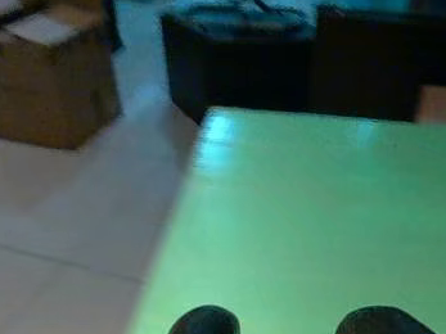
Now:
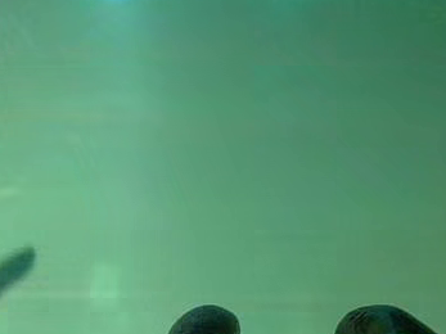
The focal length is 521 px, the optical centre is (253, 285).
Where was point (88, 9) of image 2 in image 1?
[252, 248]
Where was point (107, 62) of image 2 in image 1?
[269, 297]
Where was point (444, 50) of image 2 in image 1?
out of view
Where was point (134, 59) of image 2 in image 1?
[292, 295]
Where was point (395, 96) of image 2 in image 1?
out of view
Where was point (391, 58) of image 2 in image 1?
out of view
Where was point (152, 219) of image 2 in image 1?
out of view
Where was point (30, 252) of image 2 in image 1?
out of view
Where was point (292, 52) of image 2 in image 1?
[432, 293]
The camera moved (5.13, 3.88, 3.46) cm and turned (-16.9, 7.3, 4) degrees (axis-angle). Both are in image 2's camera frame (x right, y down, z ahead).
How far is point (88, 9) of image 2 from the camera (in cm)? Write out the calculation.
Match in image 1: (252, 248)
Lens distortion: small
Corrected for the turn = (252, 248) rotated by (16.9, -7.3, -4) degrees = (174, 87)
Disparity in x = 174 - 88 = 86 px
Pixels from centre = 174 - 253 = -79 px
Depth = (focal length * move right - pixels from centre * move ahead) / disparity = (521 * 5.13 - (-79) * 3.46) / 86 = (2672.73 - (-273.34)) / 86 = 2946.07 / 86 = 34.3 cm
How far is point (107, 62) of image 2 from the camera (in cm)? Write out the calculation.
Match in image 1: (269, 297)
Lens distortion: small
Corrected for the turn = (269, 297) rotated by (16.9, -7.3, -4) degrees = (197, 141)
Disparity in x = 197 - 107 = 90 px
Pixels from centre = 197 - 253 = -56 px
Depth = (focal length * move right - pixels from centre * move ahead) / disparity = (521 * 5.13 - (-56) * 3.46) / 90 = (2672.73 - (-193.76)) / 90 = 2866.49 / 90 = 31.8 cm
